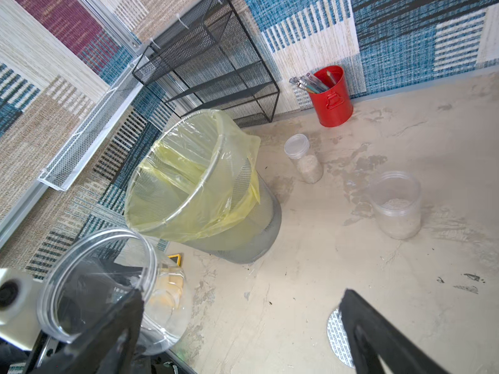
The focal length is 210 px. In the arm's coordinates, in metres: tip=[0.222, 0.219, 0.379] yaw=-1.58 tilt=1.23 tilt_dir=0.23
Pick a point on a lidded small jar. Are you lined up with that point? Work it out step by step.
Lidded small jar: pixel (304, 158)
Spot straight below the gripper: (373, 353)
Offset right in the picture ~ -0.013 m
Offset up in the picture ~ 0.327 m
Picture right, in the arm's axes = (cos(yaw), sin(yaw)) = (cos(-1.58), sin(-1.58)) = (-0.009, -1.000)
Picture up, in the arm's axes = (-sin(yaw), cos(yaw)) = (1.000, -0.009)
Move = offset right * picture right + offset up * picture up = -0.013 * (-0.009, -1.000) + 0.327 * (1.000, -0.009) = (0.327, 0.010) m
Goal = tip + move = (0.222, 0.219) + (0.327, 0.010) = (0.549, 0.229) m
Length of the move = sqrt(0.327**2 + 0.010**2) = 0.327 m
Lined up (within 0.02 m)? 0.327 >= 0.02, so no
